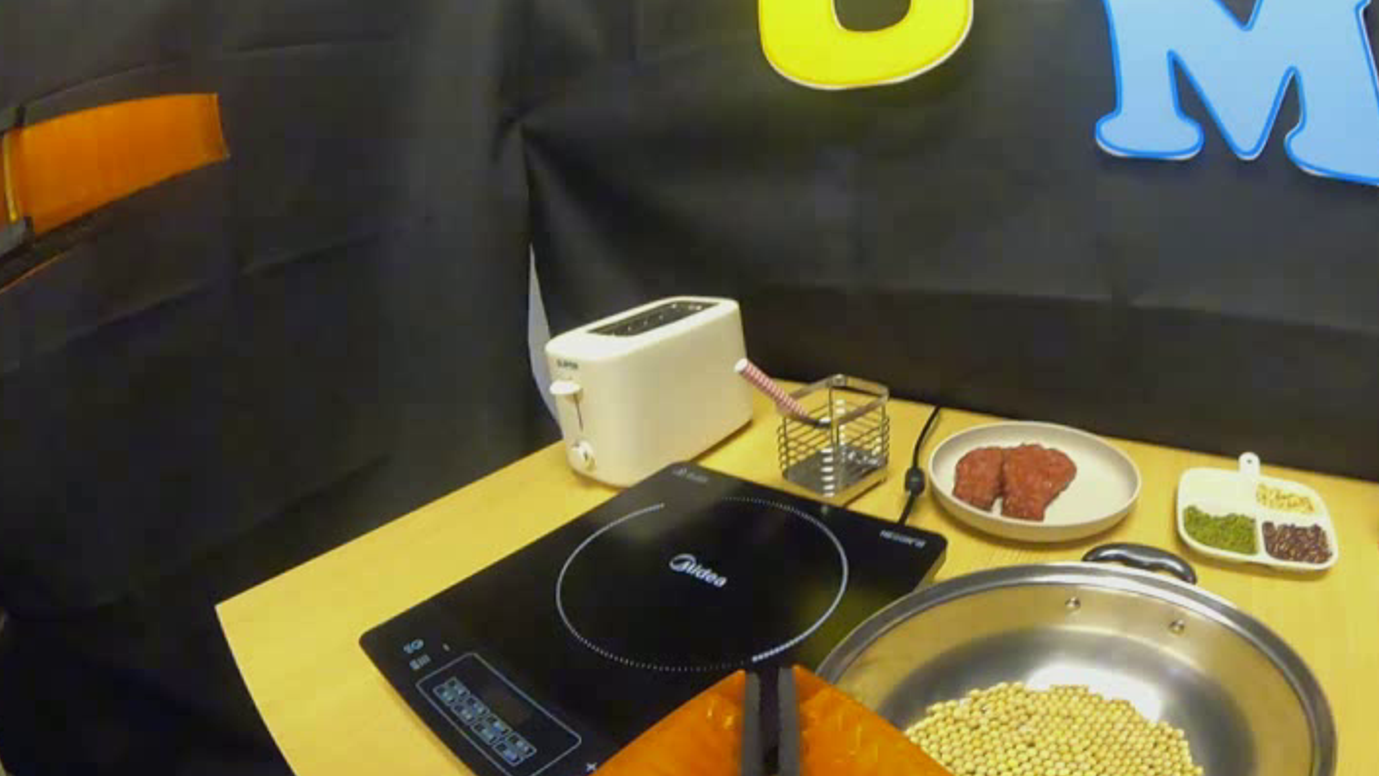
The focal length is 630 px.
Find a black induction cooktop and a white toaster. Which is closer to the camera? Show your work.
Black induction cooktop: pixel (714, 576), depth ≈ 41.1 cm
White toaster: pixel (652, 396), depth ≈ 61.5 cm
Depths: 41.1 < 61.5
Closer: black induction cooktop
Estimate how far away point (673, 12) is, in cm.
72.2
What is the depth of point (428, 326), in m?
1.04
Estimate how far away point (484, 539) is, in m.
0.55
